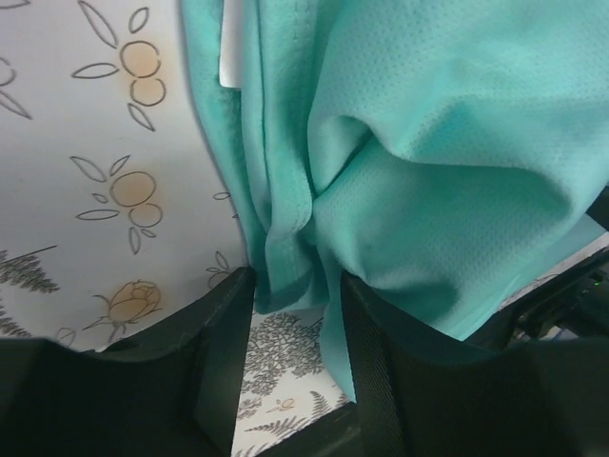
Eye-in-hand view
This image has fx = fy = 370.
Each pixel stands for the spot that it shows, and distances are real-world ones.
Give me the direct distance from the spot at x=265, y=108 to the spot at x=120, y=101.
1.5 inches.
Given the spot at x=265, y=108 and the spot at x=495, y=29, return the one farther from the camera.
The spot at x=265, y=108.
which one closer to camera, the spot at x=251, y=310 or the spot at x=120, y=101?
The spot at x=120, y=101.
